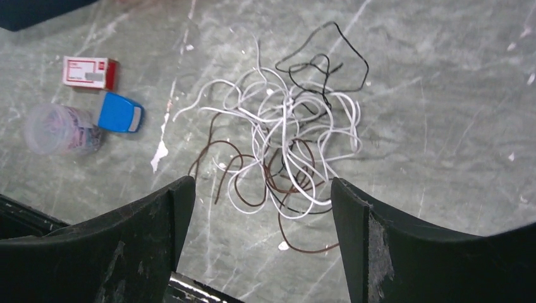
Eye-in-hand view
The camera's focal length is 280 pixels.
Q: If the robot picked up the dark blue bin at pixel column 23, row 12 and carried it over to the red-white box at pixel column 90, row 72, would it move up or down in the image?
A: Down
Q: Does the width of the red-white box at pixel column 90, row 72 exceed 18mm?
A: Yes
